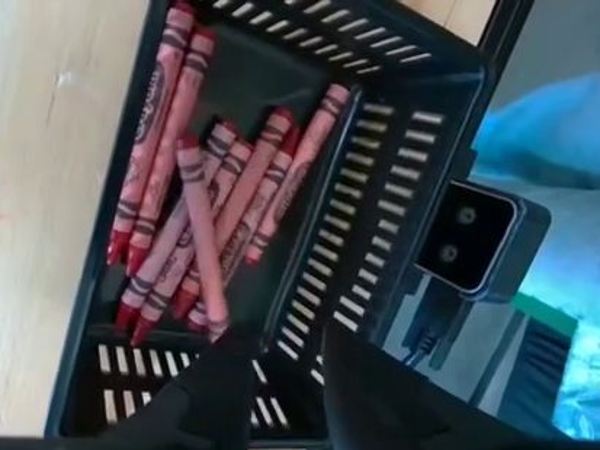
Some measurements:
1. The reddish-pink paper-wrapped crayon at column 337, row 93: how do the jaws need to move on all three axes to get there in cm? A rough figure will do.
Roughly 2 centimeters to the right, 6 centimeters up and 10 centimeters forward.
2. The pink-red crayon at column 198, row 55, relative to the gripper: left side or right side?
Left, that's it.
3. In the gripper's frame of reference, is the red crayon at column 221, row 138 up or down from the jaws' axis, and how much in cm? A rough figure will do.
That's 4 centimeters up, gripper frame.
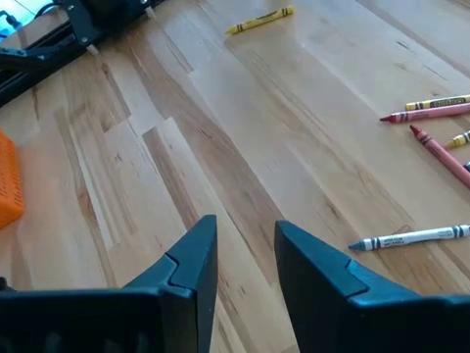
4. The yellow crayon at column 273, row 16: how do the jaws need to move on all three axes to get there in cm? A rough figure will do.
Roughly 5 centimeters to the right, 11 centimeters up and 36 centimeters forward.
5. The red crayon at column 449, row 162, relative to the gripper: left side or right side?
Right, that's it.
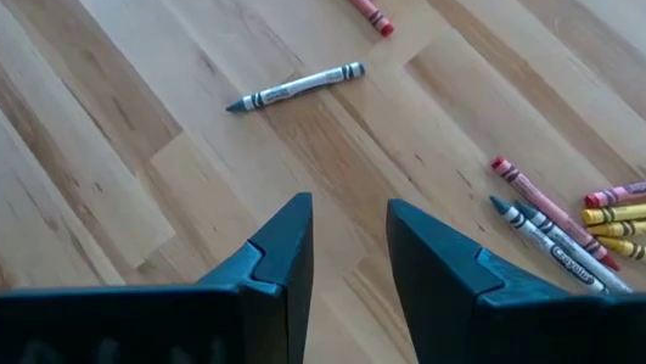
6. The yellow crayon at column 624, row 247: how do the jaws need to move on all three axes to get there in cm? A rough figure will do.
Roughly 16 centimeters to the right, 8 centimeters down and 9 centimeters forward.
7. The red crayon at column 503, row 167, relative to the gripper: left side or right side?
Right, that's it.
